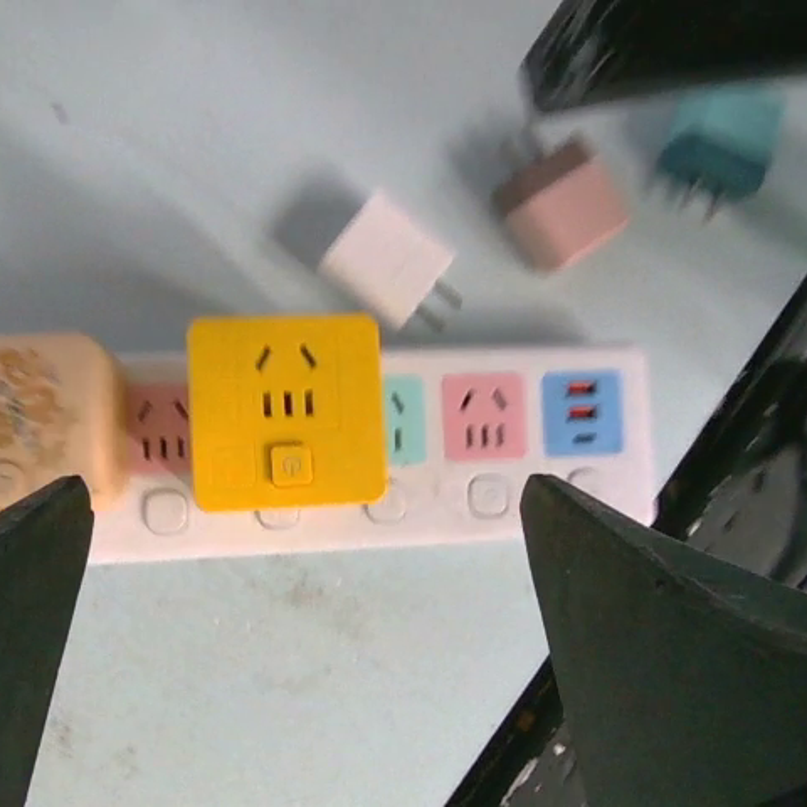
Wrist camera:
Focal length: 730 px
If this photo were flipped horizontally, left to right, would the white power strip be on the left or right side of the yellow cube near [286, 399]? Left
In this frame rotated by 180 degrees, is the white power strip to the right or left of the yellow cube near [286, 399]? Left
